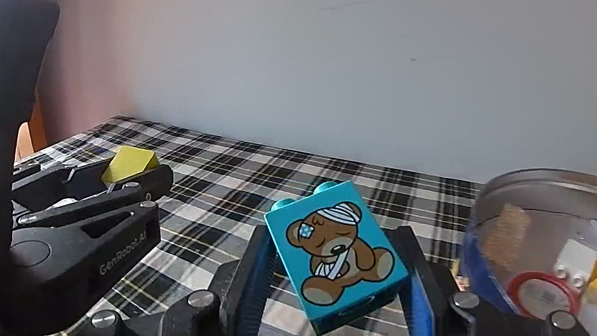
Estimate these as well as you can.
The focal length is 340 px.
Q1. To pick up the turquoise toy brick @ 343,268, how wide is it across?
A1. To grasp the turquoise toy brick @ 343,268, the gripper must open about 3.0 centimeters.

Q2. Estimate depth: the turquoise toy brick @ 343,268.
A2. Relative to the camera, the turquoise toy brick @ 343,268 sits at a depth of 9.0 centimeters.

